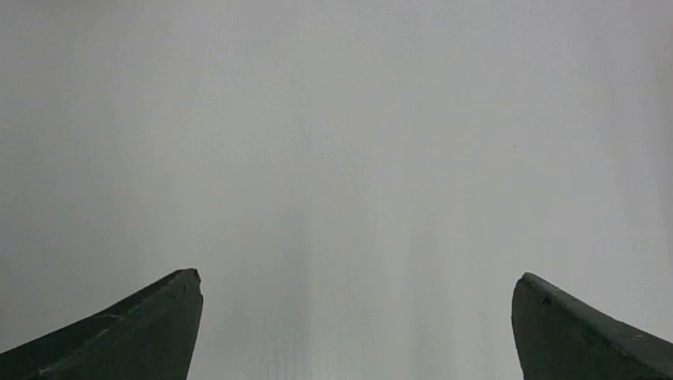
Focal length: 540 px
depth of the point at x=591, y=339 9.5 centimeters.
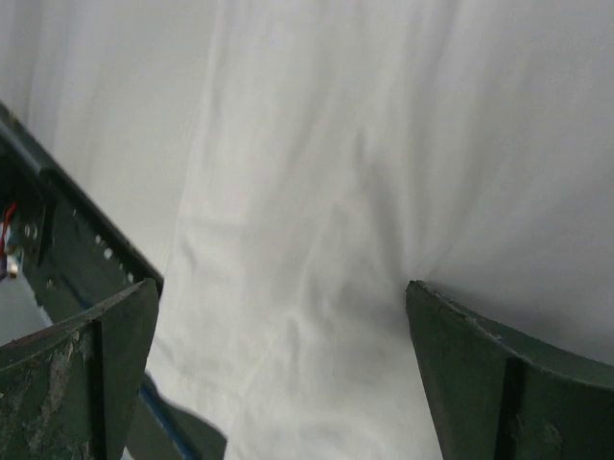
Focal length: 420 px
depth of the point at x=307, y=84 17.6 centimeters.
